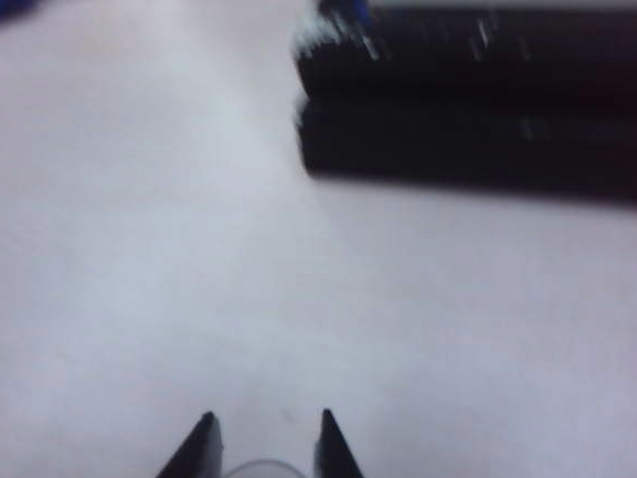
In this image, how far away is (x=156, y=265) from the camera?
17.7cm

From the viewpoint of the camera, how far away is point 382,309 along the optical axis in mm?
151

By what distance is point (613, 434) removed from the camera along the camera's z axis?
0.120 metres

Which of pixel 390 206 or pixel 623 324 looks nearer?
pixel 623 324

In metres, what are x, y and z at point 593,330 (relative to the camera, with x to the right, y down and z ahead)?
(0.074, 0.025, 0.137)

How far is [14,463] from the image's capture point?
14.2 cm

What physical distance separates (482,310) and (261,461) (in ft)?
0.241

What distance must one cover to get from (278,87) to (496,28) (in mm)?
110

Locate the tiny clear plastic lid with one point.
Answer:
(256, 476)

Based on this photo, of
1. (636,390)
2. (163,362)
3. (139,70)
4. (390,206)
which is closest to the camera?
(636,390)

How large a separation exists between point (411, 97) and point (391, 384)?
0.088 meters

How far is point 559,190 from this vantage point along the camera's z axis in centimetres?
16.0

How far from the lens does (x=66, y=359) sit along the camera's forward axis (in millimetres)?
160

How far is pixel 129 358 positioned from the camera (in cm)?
15.6

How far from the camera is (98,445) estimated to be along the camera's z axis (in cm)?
14.1

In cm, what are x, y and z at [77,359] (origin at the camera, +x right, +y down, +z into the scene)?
(-7.5, 3.8, 15.9)

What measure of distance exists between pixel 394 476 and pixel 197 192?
4.89 inches

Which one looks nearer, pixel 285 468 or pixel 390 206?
pixel 285 468
